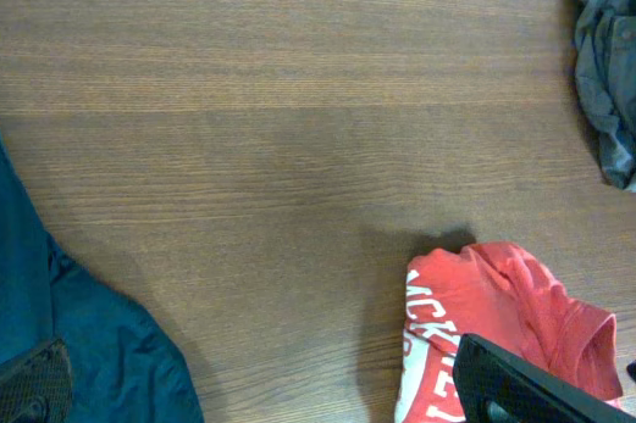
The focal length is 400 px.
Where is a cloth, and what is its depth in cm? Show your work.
Pixel: (486, 291)
Edges: (404, 345), (615, 324)
Span in pixels = sqrt((615 - 404)**2 + (345 - 324)**2) = 212 px
Physical span ~ 17.3 cm
Distance = focal length * physical span / span in pixels = 400 * 17.3 / 212 = 32.6 cm
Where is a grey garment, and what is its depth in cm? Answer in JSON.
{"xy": [615, 22], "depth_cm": 46.8}
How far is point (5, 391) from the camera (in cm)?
7.2
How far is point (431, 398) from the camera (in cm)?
33.3
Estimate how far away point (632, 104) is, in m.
0.45
